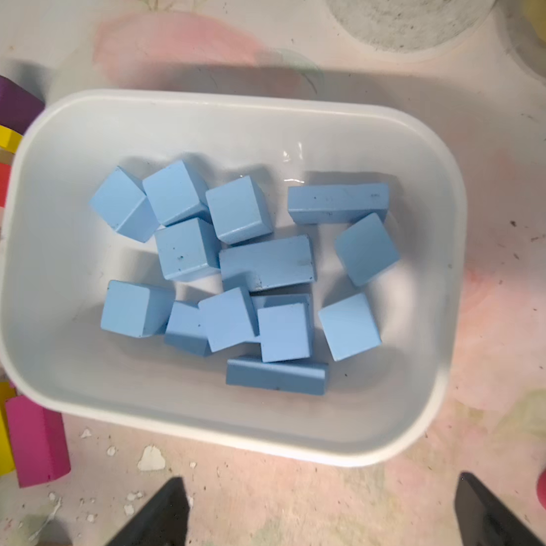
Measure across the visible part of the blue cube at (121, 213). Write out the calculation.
Actual size ~ 3.0 cm
Opposite edges: (110, 225), (143, 192)
Size in pixels = sqrt((143 - 110)**2 + (225 - 192)**2) = 47 px
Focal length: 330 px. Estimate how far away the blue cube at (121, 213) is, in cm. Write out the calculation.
Distance from the camera = focal length * actual size / size in pixels = 330 * 3.0 / 47 = 21.1 cm
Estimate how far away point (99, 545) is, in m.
0.244
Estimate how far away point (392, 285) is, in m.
0.223
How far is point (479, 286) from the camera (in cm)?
22.0
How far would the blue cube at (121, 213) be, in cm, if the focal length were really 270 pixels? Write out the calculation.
Distance from the camera = focal length * actual size / size in pixels = 270 * 3.0 / 47 = 17.2 cm
